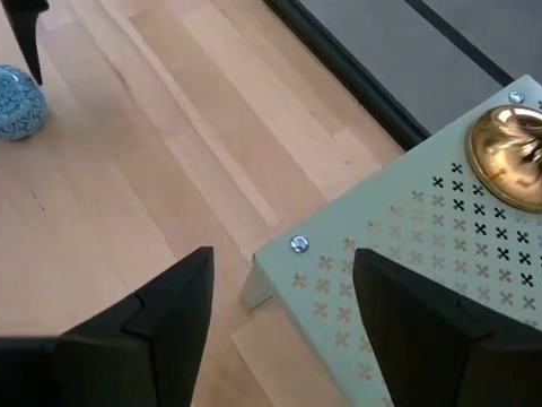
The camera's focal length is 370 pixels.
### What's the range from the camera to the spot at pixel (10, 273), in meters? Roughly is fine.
Approximately 0.28 meters.

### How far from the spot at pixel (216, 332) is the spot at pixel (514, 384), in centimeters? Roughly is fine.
Approximately 26 centimeters.

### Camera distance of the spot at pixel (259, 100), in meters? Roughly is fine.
Approximately 0.37 meters.

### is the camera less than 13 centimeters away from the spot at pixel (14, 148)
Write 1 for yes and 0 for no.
0

